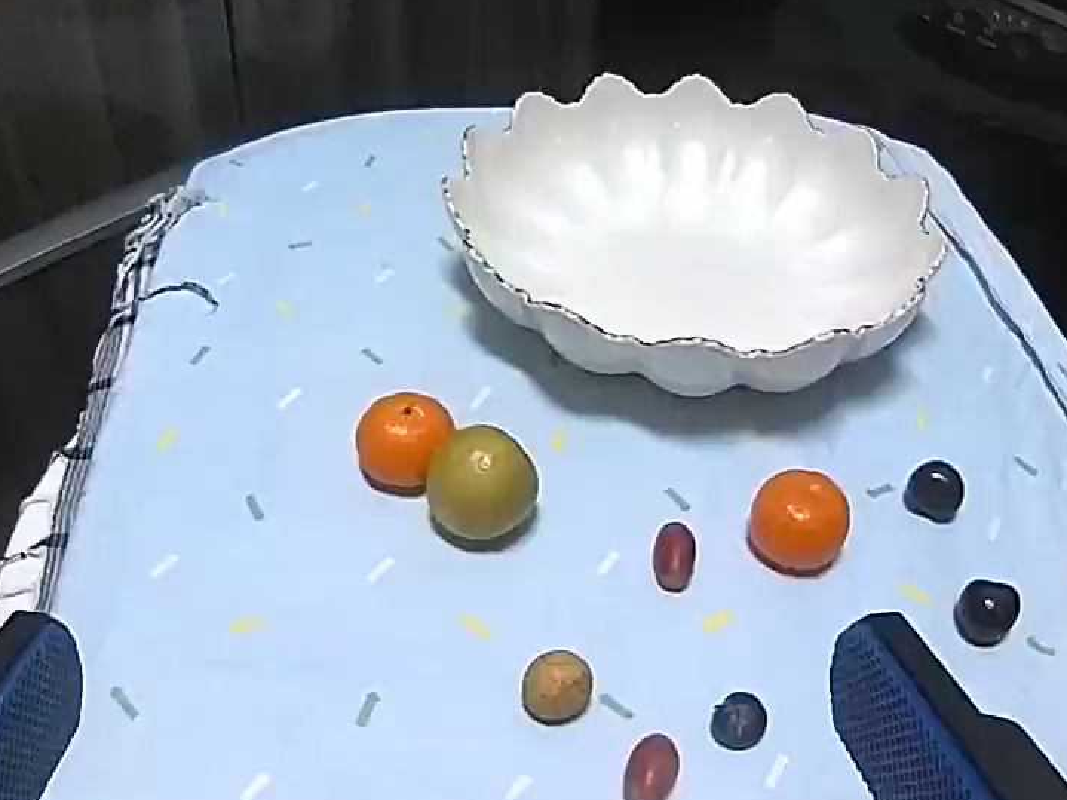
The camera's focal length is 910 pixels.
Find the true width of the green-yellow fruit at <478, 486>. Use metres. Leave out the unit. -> 0.046
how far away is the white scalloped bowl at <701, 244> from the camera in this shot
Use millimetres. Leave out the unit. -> 552
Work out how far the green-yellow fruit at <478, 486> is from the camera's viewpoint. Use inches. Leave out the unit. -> 14.7
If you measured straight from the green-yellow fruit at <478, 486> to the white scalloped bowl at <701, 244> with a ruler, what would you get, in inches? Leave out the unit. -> 10.4
